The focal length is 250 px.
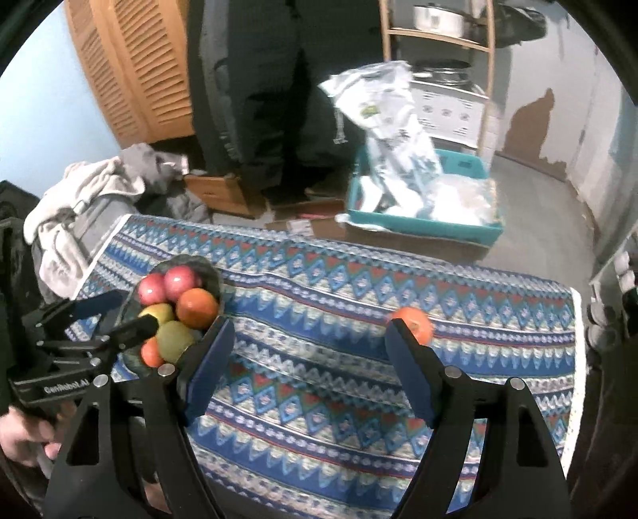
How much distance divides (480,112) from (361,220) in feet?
1.496

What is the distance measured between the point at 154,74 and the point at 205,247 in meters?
0.674

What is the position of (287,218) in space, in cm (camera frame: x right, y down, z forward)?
(-7.2, -13.5, 83.7)

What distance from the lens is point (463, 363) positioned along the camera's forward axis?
0.276 m

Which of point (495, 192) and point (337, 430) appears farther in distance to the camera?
point (495, 192)

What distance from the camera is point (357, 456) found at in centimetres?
22.7

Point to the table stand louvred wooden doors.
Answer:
(132, 72)

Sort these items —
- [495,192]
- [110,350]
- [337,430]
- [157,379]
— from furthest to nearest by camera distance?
[495,192] → [337,430] → [110,350] → [157,379]

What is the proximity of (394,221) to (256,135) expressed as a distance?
36.4 centimetres

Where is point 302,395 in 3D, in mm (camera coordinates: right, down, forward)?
(-8, 178, 287)

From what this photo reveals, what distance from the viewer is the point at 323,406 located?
277 millimetres

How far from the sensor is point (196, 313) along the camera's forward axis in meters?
0.334

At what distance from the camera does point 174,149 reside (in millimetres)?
923

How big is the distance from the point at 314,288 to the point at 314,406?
6.82 inches

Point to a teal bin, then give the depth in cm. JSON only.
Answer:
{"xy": [439, 228], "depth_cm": 44.0}

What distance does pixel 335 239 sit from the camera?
2.377 feet

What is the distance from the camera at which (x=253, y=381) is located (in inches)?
11.57

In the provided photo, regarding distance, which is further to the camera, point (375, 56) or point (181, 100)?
point (181, 100)

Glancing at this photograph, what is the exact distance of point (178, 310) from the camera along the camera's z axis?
0.333m
